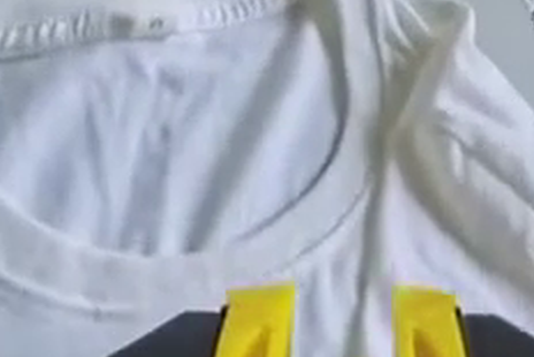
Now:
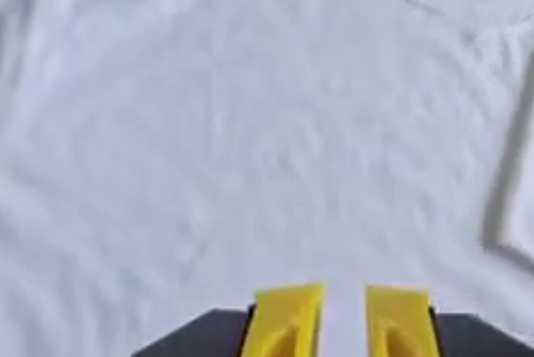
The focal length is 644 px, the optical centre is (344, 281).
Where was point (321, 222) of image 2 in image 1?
out of view
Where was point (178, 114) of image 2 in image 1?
out of view
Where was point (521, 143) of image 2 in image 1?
out of view
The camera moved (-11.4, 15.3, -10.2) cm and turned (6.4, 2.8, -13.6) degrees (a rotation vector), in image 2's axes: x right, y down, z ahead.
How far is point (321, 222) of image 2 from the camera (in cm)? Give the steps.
Same point in image 1: out of view, so can't triangulate
Estimated depth ~ 25.2 cm
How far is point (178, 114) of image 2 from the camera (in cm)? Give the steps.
Same point in image 1: out of view, so can't triangulate
Estimated depth ~ 23.1 cm
